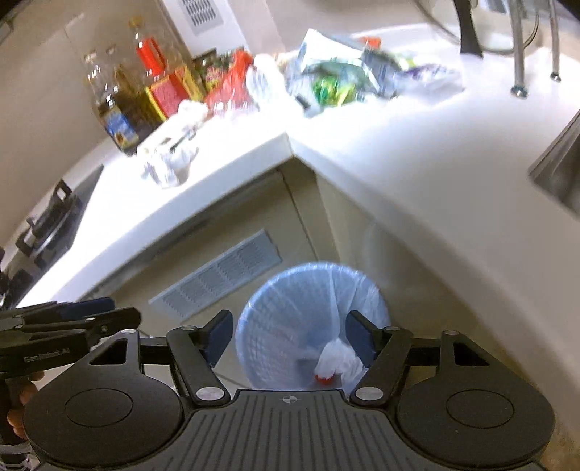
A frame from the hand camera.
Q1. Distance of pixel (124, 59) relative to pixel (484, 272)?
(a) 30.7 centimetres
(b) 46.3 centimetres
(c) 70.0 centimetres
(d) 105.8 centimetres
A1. (c)

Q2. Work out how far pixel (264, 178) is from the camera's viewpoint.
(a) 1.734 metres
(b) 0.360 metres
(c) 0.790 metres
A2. (b)

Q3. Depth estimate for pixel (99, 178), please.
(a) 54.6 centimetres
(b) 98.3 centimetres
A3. (a)

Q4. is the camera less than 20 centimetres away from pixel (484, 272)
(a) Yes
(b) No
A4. (a)

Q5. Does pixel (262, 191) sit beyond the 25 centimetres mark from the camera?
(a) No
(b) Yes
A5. (b)

